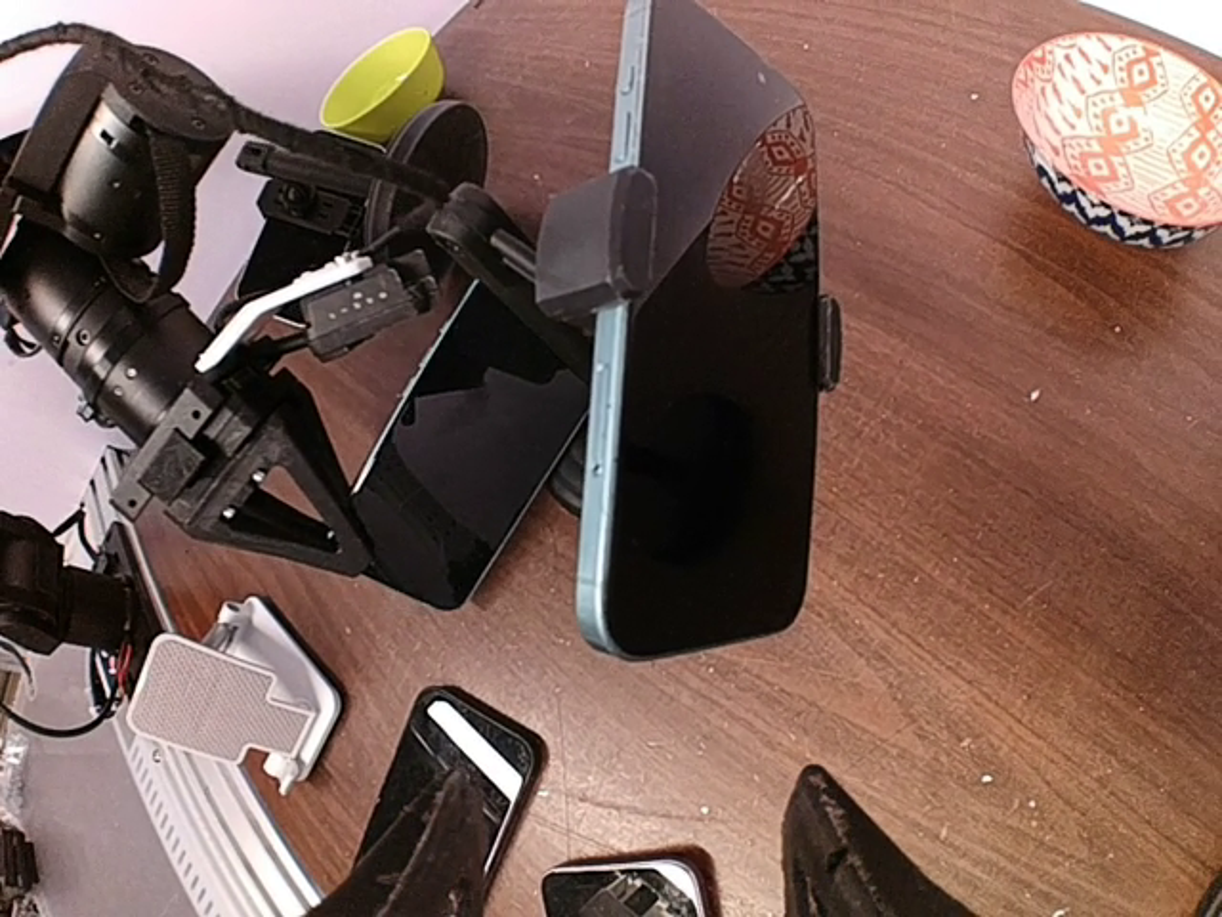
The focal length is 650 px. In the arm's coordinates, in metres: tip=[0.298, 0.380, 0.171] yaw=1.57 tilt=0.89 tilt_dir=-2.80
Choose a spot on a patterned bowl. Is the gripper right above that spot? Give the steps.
Patterned bowl: pixel (1121, 115)
Spot straight below the gripper: (789, 744)
Offset right in the picture ≈ 0.214 m
Offset up in the picture ≈ 0.249 m
Picture right, in the arm's axes = (cos(yaw), sin(yaw)) = (cos(1.57), sin(1.57)) = (0.001, 1.000)
Picture up, in the arm's axes = (-sin(yaw), cos(yaw)) = (-1.000, 0.001)
Move = offset right × picture right + offset up × picture up = 0.214 × (0.001, 1.000) + 0.249 × (-1.000, 0.001) = (-0.249, 0.214) m
New position = tip + move = (0.298, 0.380) + (-0.249, 0.214) = (0.049, 0.594) m
Distance to move = √((-0.249)² + 0.214²) = 0.328 m
Lined up (within 0.02 m)? 0.328 ≥ 0.02, so no
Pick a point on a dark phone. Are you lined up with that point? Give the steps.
Dark phone: pixel (489, 415)
Spot straight below the gripper: (789, 744)
Offset right in the picture ≈ -0.102 m
Offset up in the picture ≈ 0.134 m
Picture right, in the arm's axes = (cos(yaw), sin(yaw)) = (cos(1.57), sin(1.57)) = (0.001, 1.000)
Picture up, in the arm's axes = (-sin(yaw), cos(yaw)) = (-1.000, 0.001)
Move = offset right × picture right + offset up × picture up = -0.102 × (0.001, 1.000) + 0.134 × (-1.000, 0.001) = (-0.134, -0.102) m
New position = tip + move = (0.298, 0.380) + (-0.134, -0.102) = (0.164, 0.278) m
Distance to move = √((-0.134)² + (-0.102)²) = 0.168 m
Lined up (within 0.02 m)? 0.168 ≥ 0.02, so no
